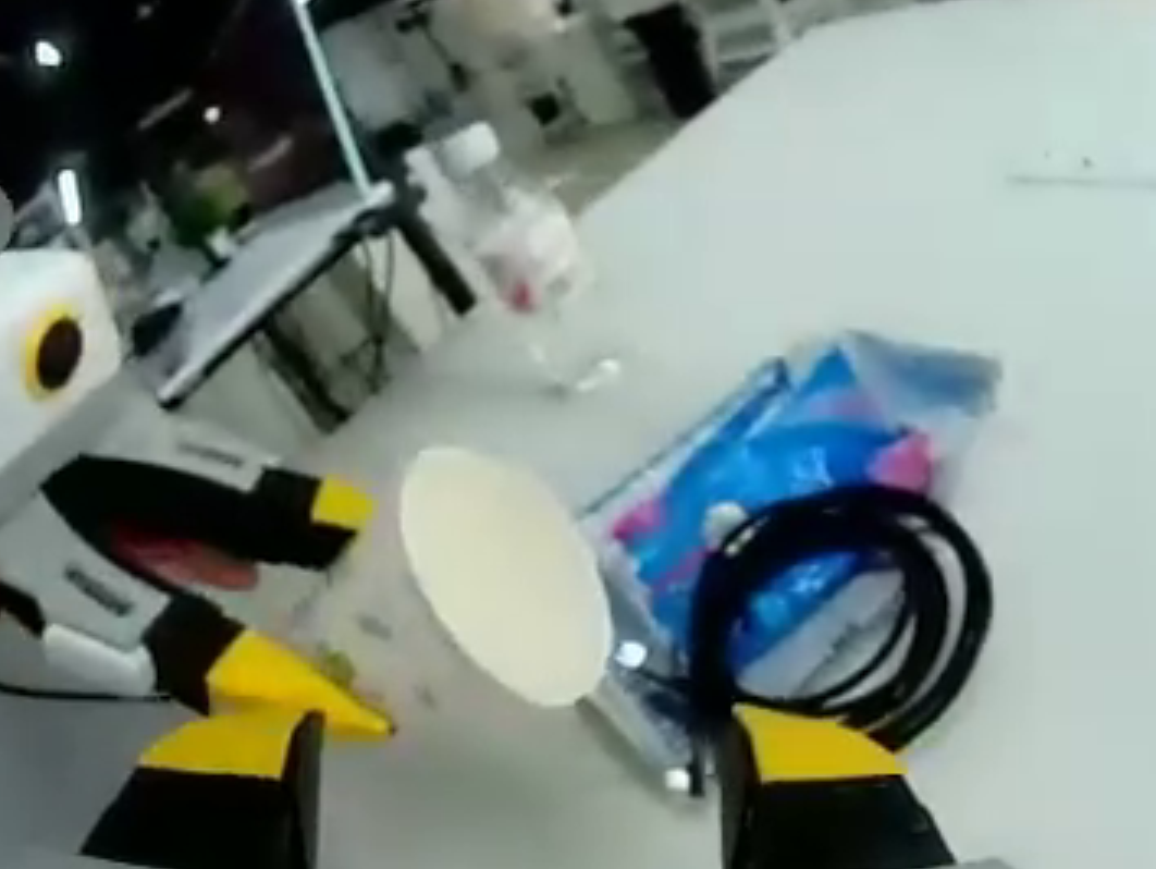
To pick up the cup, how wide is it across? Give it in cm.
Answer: 6.7
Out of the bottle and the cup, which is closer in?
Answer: cup
